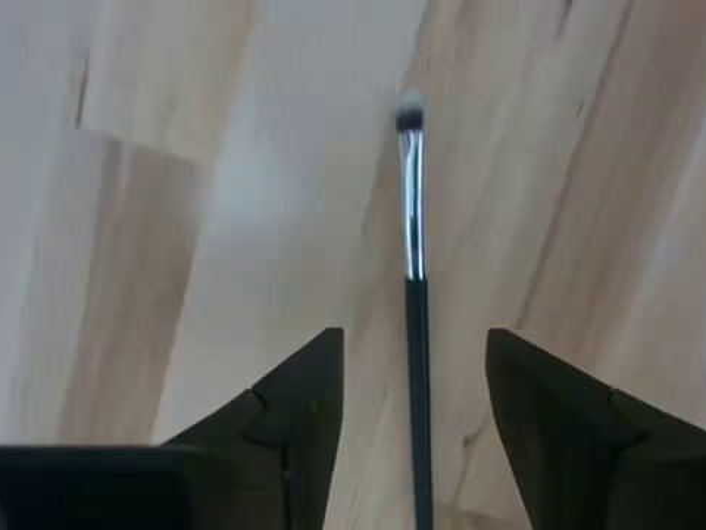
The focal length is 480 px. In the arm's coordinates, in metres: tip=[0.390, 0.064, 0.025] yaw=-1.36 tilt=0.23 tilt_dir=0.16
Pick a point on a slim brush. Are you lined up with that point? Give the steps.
Slim brush: at (414, 221)
Going straight down, the gripper lands at: (409, 323)
Gap right in the image ~ 0.001 m
Gap up in the image ~ 0.029 m
Image right, in the arm's axes = (cos(yaw), sin(yaw)) = (cos(-1.36), sin(-1.36)) = (0.209, -0.978)
Image up, in the arm's axes = (-sin(yaw), cos(yaw)) = (0.978, 0.209)
Move = gap right * image right + gap up * image up = 0.001 * (0.209, -0.978) + 0.029 * (0.978, 0.209) = (0.029, 0.005) m
Goal = tip + move = (0.390, 0.064) + (0.029, 0.005) = (0.419, 0.069) m
Distance to move = sqrt(0.029**2 + 0.005**2) = 0.029 m
Lined up (within 0.02 m)? 0.029 >= 0.02, so no
